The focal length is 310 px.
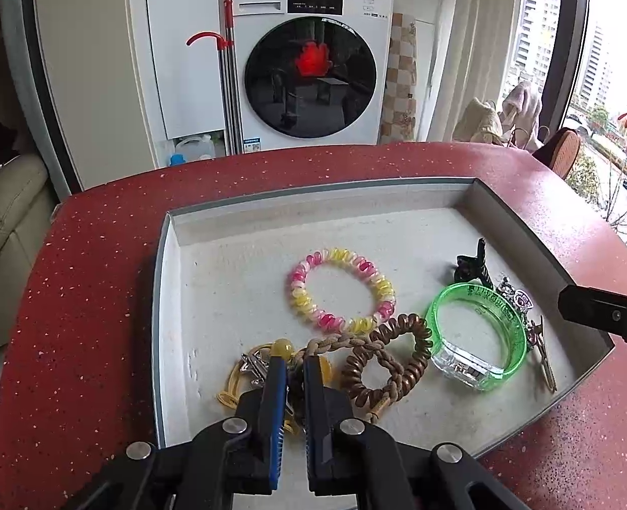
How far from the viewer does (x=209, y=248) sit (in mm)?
233

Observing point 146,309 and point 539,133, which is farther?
point 539,133

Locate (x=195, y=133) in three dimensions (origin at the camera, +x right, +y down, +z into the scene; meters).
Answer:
(-0.443, -0.473, 1.069)

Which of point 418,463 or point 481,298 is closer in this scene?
point 418,463

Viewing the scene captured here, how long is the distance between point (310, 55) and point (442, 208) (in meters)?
0.949

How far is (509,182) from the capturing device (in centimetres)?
36.4

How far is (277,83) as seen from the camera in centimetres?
99.7

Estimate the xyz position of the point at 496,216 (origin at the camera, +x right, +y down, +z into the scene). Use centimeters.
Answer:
(17.5, -4.0, 26.1)

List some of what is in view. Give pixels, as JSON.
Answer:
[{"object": "braided tan ring", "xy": [346, 344]}]

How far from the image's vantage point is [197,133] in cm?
107.2

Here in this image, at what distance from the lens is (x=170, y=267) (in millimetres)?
193

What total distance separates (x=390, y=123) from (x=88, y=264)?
1.340m

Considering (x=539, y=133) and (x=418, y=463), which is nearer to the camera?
(x=418, y=463)

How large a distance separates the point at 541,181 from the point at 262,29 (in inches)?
36.86

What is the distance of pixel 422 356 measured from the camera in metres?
0.157

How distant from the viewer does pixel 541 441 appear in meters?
0.130

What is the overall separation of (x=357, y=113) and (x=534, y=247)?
109.9cm

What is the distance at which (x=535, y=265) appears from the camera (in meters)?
0.220
